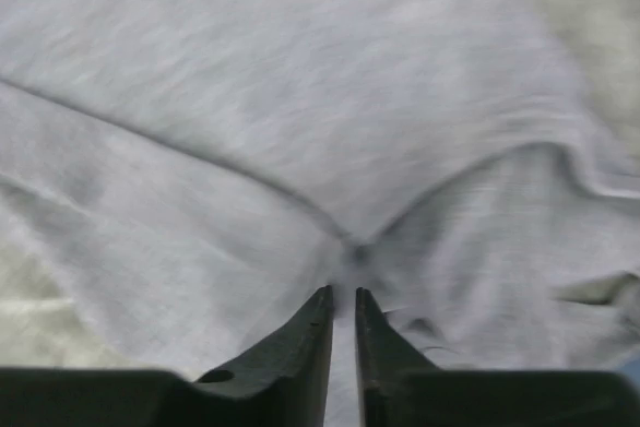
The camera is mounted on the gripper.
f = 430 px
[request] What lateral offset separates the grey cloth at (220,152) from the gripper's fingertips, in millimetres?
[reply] 43 left
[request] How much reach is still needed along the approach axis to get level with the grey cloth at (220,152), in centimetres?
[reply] 3.9
